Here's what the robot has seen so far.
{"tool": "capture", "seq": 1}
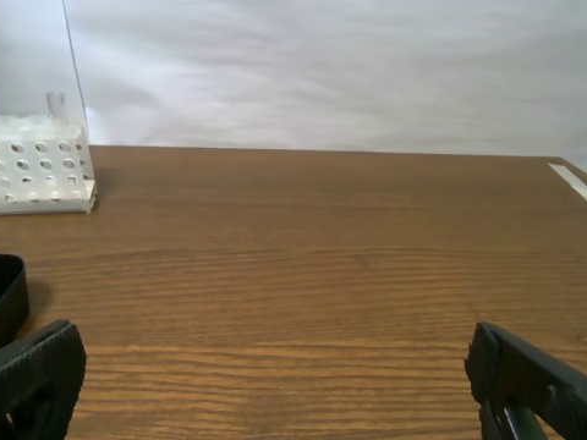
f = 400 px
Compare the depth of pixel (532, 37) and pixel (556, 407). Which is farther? pixel (532, 37)
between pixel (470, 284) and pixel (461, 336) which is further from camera pixel (470, 284)
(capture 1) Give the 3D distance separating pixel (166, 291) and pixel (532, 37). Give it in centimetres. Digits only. 60.6
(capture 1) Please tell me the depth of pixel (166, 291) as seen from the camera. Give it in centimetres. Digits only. 35.1
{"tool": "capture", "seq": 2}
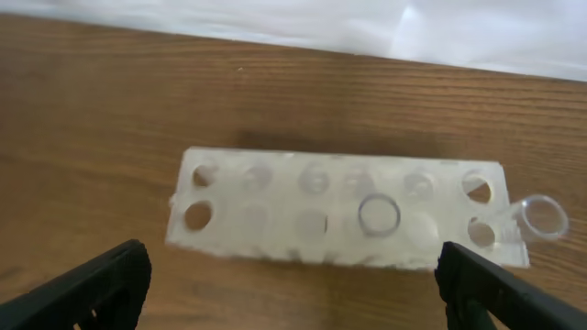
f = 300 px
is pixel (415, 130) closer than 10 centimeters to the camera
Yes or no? No.
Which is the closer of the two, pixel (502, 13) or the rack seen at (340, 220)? rack seen at (340, 220)
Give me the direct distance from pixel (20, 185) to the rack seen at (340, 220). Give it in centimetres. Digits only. 30.8
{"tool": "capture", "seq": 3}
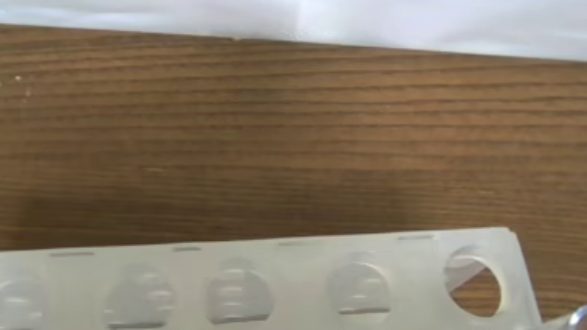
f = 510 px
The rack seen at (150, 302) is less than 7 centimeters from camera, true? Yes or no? No.
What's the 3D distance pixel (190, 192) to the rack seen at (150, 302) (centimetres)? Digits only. 12.0
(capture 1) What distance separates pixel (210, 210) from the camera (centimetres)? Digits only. 46.6
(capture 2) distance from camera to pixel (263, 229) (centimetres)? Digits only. 16.6
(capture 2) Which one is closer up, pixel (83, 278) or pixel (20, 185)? pixel (83, 278)
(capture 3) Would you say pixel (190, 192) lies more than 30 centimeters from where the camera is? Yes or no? No.
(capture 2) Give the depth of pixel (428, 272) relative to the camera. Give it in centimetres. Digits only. 23.3
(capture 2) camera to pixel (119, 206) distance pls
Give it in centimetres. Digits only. 26.7
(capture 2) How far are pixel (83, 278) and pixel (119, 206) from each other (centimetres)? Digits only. 22.2
